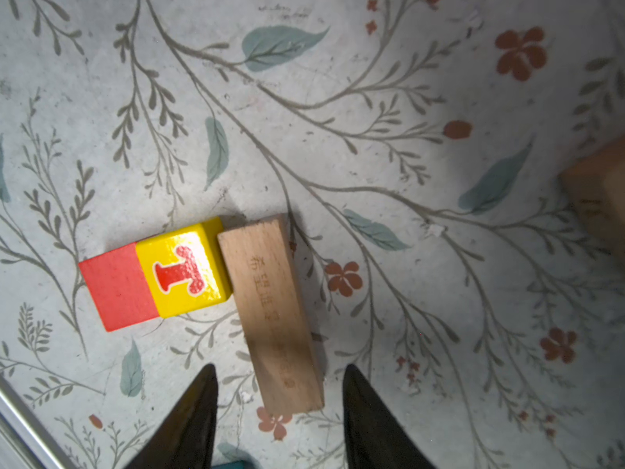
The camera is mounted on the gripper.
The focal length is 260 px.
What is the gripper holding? The gripper isn't holding anything.
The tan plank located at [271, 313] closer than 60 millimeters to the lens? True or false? False.
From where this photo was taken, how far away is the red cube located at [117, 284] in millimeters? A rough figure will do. 98 millimeters.
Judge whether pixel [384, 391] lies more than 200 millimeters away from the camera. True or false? False.
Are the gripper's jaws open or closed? Open
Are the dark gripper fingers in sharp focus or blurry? The dark gripper fingers look blurry.
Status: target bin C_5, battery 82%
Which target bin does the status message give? The target bin is C_5.
